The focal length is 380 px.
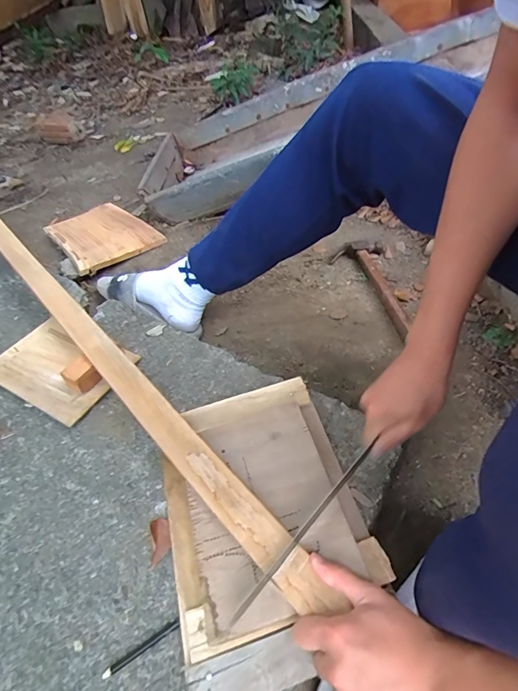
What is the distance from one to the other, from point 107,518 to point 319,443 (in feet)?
0.920

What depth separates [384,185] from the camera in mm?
496

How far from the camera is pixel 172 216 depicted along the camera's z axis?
1058mm

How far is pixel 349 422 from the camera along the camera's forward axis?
519mm

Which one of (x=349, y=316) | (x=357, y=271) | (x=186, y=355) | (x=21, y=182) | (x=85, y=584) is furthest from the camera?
(x=21, y=182)

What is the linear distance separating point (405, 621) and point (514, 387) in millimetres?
470

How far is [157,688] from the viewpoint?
36.1 cm

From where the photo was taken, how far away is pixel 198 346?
0.642 meters

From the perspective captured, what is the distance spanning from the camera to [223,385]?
585 mm

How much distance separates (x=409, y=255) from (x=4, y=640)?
933 mm

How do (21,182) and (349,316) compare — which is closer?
(349,316)

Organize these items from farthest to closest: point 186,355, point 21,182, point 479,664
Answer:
point 21,182
point 186,355
point 479,664

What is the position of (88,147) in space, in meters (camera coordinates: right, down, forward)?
(-0.740, -0.858, 1.653)

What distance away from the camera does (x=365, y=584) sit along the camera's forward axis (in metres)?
0.342

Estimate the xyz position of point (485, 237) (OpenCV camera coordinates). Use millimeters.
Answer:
(223, -107, 376)

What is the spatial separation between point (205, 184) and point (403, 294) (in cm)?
53.6

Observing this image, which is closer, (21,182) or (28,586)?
(28,586)

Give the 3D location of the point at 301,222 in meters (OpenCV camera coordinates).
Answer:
(0.065, -0.187, 0.579)

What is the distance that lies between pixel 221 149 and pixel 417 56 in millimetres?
584

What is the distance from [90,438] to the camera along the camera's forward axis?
1.807 ft

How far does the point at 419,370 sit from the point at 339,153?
0.296 metres

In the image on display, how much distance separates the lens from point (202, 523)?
16.46 inches

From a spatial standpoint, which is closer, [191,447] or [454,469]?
[191,447]
